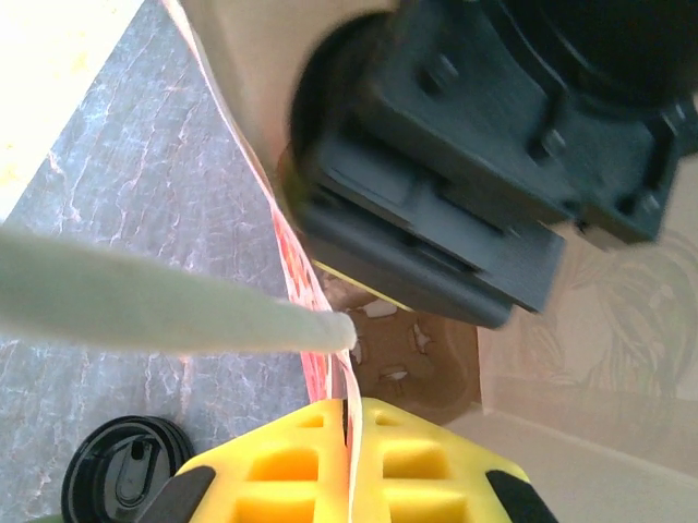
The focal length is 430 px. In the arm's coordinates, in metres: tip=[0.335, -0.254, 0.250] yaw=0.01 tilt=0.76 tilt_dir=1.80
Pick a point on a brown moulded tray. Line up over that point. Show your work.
Brown moulded tray: pixel (412, 359)
Where the gripper would land: (418, 397)
Offset right in the image ≈ -0.003 m
Offset up in the image ≈ 0.027 m
Image right, in the arm's axes = (cos(yaw), sin(yaw)) = (cos(0.01), sin(0.01)) = (1.000, 0.010)
Image up, in the arm's axes = (-sin(yaw), cos(yaw)) = (-0.010, 1.000)
Move = offset right · image right + offset up · image up = -0.003 · (1.000, 0.010) + 0.027 · (-0.010, 1.000) = (-0.003, 0.027) m
Target = tip + move = (0.335, -0.254) + (-0.003, 0.027) = (0.332, -0.227) m
Distance to move = √((-0.003)² + 0.027²) = 0.027 m
Lined up already (within 0.02 m)? 0.027 ≥ 0.02, so no
